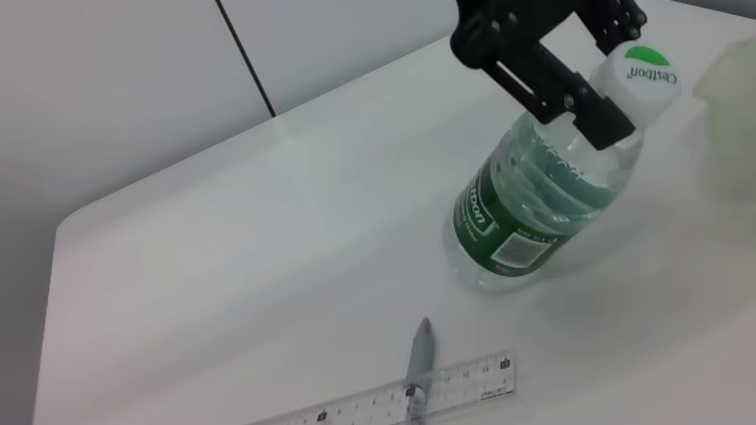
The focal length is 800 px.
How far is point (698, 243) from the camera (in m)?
0.433
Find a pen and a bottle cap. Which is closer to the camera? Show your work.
Pen: pixel (418, 379), depth ≈ 40.0 cm
Bottle cap: pixel (636, 76), depth ≈ 36.2 cm
Compare the depths: 36.2 < 40.0
Closer to the camera: bottle cap
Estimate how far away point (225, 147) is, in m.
0.799
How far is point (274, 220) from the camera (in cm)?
62.4
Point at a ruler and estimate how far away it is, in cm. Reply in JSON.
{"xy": [483, 379], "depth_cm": 39.3}
